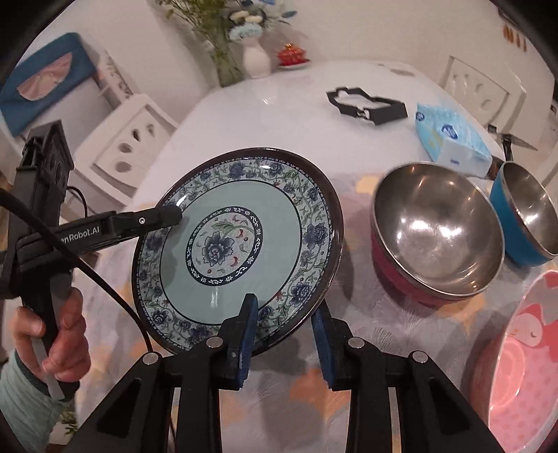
Input: What is the distance between the camera and the tissue pack at pixel 449,139? (Unit: centimetres) Number only.
Output: 18.3
Input: Which object has the greater depth, the table at pixel 295,114 or the spot at pixel 361,227?
Output: table at pixel 295,114
Input: what depth is the spot at pixel 406,161 at
(Unit: centimetres) Number only.
Output: 24.2
Input: Is the spot at pixel 366,130 more distant from the camera than 57 cm? Yes or no?
Output: no
Input: What's the front-to-back distance from the spot at pixel 372,223 to the spot at pixel 266,206, relative to the camera? (Unit: centimetres) Number only.
Output: 2.6
Input: Estimate the camera's range to the spot at pixel 349,333. (Unit: centimetres) Number only.
Output: 8.6
Input: Range to the spot at pixel 420,182? (Unit: centimetres) Number only.
Output: 14.6
Input: dist the table at pixel 295,114 to the spot at pixel 349,333? (Unit: centimetres) Number only.
Output: 40.6
